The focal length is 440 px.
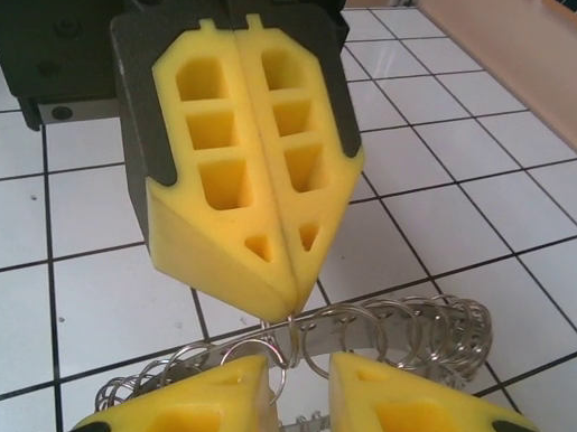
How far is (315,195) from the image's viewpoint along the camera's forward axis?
0.319ft

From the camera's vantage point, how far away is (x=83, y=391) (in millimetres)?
286

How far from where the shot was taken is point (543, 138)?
0.563 meters

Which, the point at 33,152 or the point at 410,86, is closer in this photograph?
the point at 33,152

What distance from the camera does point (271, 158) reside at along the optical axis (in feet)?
0.313

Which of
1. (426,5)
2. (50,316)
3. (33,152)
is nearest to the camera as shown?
(50,316)

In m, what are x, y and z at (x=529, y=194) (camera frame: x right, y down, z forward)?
(0.267, -0.024, 0.486)

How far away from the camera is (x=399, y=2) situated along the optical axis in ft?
2.758

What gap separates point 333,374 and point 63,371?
0.886ft

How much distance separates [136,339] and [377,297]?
0.191 metres

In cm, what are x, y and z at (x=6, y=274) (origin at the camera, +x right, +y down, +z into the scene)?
(-21.2, 4.4, 33.1)

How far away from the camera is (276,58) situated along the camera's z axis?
0.103m

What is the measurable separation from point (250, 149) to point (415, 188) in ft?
1.298

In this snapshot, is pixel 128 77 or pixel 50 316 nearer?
pixel 128 77

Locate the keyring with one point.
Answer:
(409, 328)

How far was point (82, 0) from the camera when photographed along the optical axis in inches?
4.10

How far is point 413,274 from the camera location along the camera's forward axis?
389mm

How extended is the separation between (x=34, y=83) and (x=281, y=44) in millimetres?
69
